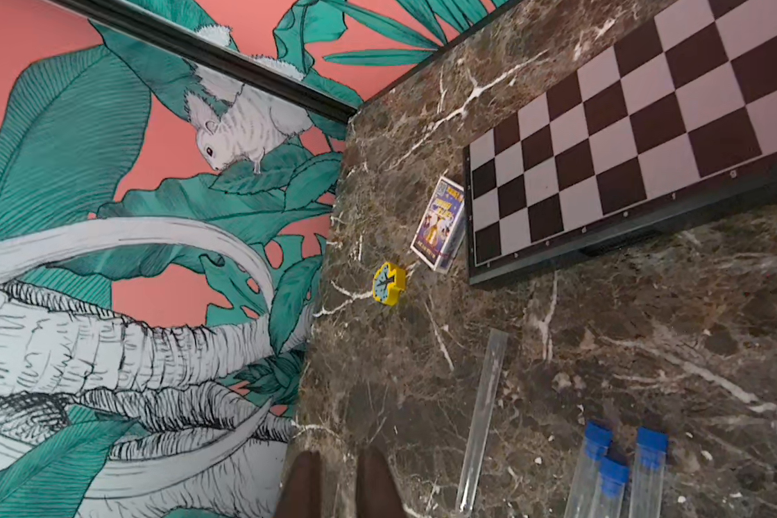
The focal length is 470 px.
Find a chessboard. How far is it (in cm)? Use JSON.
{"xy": [724, 112], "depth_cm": 27.9}
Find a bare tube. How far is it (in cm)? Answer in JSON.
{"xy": [497, 341], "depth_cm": 41.7}
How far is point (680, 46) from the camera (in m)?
0.314
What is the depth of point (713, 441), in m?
0.265
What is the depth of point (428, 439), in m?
0.469
